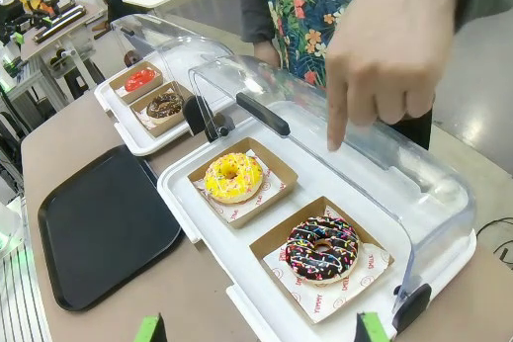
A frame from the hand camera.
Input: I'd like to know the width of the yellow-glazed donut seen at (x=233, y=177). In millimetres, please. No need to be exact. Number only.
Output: 93
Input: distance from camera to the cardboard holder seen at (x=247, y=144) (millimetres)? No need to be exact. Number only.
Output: 613
